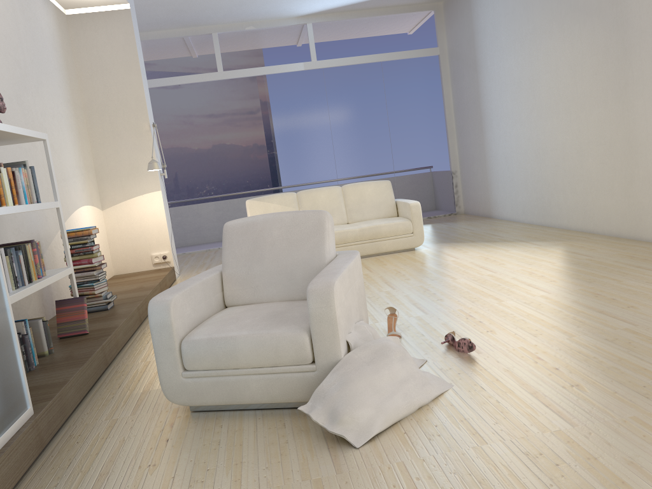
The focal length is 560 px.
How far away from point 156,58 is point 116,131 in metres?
4.40

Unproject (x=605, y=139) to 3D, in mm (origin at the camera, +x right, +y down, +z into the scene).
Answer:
(2825, -1060, 5713)

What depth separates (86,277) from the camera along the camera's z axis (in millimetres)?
4624

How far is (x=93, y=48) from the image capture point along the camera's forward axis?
646 cm

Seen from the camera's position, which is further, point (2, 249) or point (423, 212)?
point (423, 212)

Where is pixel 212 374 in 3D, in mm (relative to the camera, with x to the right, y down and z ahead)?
(-529, 606, 2628)

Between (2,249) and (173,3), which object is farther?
(173,3)

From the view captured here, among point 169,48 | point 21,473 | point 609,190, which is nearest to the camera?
point 21,473

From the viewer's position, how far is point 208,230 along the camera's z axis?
10.5 m

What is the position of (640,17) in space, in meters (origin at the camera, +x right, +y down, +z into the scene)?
(2.77, -2.00, 4.98)

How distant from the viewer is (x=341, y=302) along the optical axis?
2560 millimetres

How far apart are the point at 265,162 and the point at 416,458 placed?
581 inches

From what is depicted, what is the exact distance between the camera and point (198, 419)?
2.62 metres

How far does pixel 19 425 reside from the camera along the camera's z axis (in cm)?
236

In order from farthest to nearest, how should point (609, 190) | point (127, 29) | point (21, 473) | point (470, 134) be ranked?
1. point (470, 134)
2. point (127, 29)
3. point (609, 190)
4. point (21, 473)

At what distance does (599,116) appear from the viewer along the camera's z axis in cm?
575

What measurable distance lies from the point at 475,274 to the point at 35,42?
4.55 metres

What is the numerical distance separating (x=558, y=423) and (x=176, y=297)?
1.74m

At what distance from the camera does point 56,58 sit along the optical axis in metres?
5.79

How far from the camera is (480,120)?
8.64m

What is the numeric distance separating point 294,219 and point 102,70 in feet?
14.9

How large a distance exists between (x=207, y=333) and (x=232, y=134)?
13.4 m

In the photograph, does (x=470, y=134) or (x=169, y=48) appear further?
(x=169, y=48)
